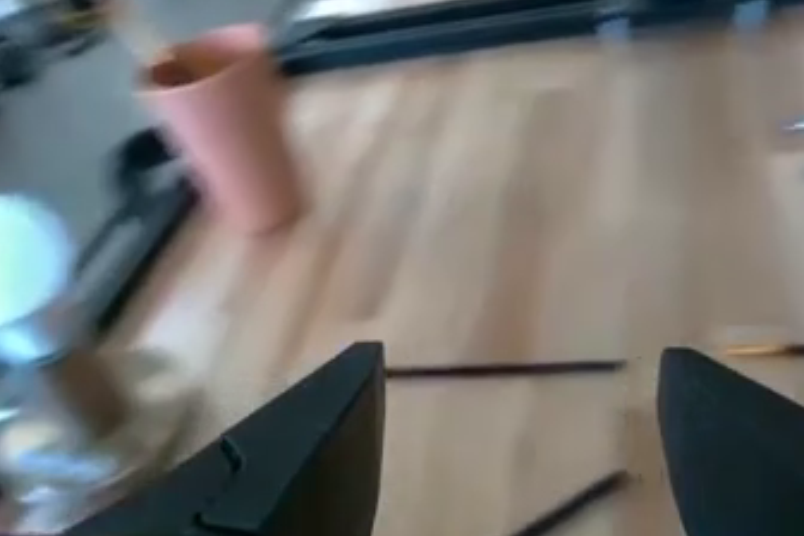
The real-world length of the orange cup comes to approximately 13.4 cm.
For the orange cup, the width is 7.1 cm.
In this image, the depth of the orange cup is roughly 46.3 cm.
